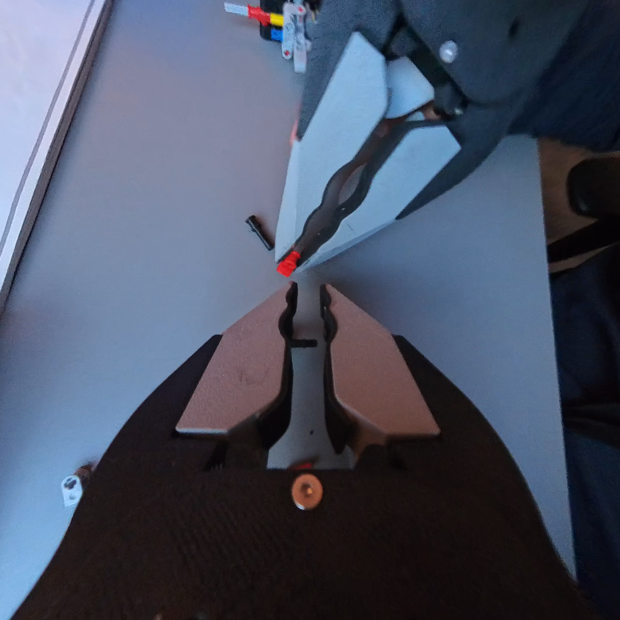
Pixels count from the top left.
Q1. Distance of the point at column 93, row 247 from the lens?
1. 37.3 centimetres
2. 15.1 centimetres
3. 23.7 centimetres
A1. 2

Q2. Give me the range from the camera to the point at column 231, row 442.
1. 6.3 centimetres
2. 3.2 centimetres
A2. 1

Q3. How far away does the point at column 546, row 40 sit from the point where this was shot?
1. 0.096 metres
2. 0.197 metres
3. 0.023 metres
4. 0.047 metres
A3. 1

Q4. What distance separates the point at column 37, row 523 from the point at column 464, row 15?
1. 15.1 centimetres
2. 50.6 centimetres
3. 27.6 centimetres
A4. 3

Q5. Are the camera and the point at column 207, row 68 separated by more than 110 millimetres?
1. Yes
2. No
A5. 1

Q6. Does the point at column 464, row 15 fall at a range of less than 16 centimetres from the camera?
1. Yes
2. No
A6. 1

